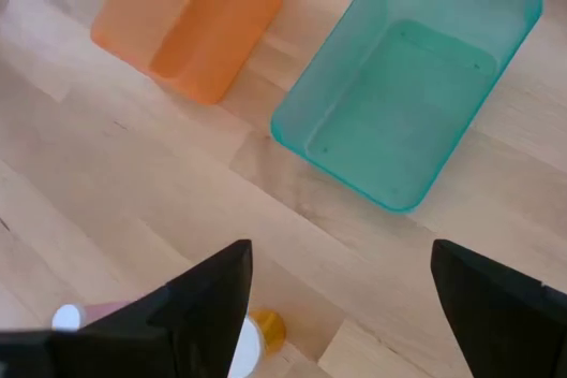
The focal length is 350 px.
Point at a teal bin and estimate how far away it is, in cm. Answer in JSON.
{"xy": [403, 97], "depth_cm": 31.8}
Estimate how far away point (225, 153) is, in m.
0.35
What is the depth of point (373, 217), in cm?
30.3
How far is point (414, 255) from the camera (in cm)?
28.8
